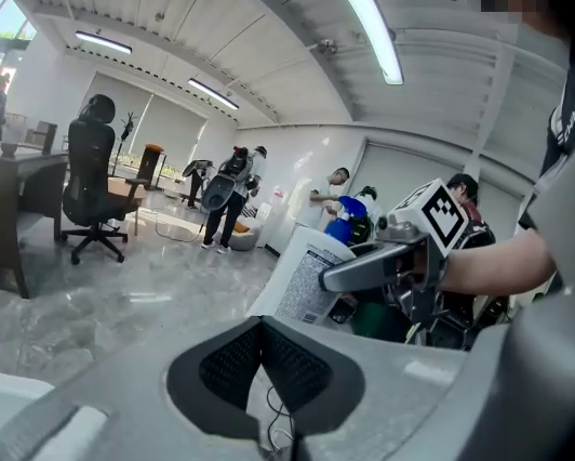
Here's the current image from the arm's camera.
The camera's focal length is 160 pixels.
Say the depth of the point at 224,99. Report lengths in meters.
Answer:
The depth is 2.647 m.
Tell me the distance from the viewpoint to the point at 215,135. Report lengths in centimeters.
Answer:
The point at 215,135 sits about 422.1 cm away.
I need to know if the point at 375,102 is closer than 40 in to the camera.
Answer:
nope
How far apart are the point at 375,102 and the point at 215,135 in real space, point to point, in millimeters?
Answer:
Close to 4234 mm.
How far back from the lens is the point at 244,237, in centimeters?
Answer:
Somewhere near 247.1 cm.
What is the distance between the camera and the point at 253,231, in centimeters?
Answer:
Depth: 268.1 cm.
